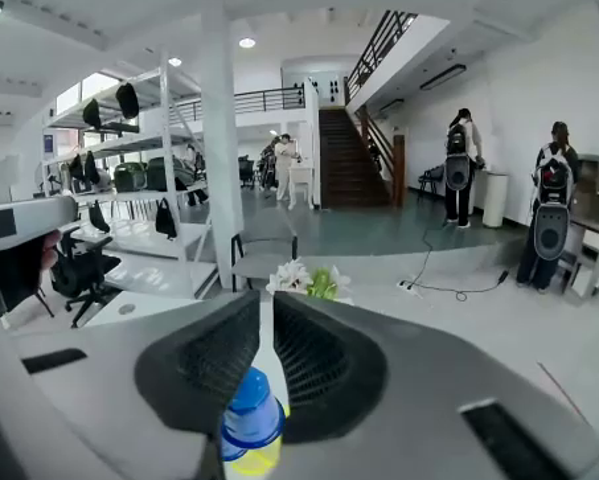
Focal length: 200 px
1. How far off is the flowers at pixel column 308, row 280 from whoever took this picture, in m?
0.476
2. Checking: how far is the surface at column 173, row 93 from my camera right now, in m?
1.212
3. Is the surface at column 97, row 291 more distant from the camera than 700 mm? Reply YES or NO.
YES
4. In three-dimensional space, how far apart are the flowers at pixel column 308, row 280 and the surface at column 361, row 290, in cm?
158.3
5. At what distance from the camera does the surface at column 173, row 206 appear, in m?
1.150
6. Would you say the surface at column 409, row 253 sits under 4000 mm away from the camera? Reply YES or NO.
YES
